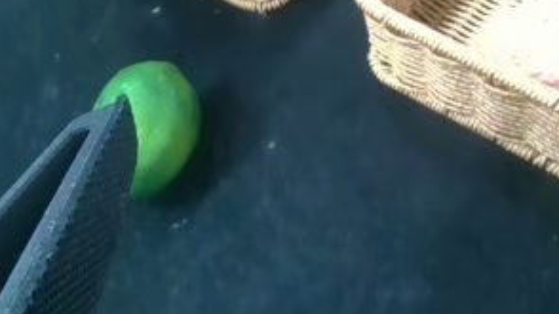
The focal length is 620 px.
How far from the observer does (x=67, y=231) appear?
94mm

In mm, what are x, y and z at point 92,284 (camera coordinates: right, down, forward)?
(-30, 21, 103)

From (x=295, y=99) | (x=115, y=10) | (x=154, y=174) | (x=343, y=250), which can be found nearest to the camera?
(x=343, y=250)

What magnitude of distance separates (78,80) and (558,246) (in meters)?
0.34

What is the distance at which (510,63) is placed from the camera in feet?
1.00

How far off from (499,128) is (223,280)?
0.17 m

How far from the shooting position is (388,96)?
374mm

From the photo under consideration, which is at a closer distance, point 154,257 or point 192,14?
point 154,257

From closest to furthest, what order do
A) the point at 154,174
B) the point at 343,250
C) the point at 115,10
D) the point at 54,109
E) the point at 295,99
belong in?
the point at 343,250 < the point at 154,174 < the point at 295,99 < the point at 54,109 < the point at 115,10

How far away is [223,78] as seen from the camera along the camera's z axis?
417mm

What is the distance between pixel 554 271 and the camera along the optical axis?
0.30 meters

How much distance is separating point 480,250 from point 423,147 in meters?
0.07

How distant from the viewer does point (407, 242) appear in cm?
32.6

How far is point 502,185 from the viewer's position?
327 mm

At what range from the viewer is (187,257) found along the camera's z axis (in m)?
0.36

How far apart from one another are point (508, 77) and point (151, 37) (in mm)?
268

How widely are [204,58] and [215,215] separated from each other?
0.402 feet

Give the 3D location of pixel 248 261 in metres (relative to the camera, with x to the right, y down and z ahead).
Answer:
(-0.017, 0.058, 0.346)

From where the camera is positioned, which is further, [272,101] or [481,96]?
[272,101]

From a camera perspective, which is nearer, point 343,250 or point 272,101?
point 343,250

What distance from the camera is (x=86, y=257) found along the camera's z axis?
0.10 meters

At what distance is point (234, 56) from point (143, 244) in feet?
0.46

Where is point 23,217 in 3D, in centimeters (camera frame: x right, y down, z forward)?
(-3.8, 0.9, 9.4)
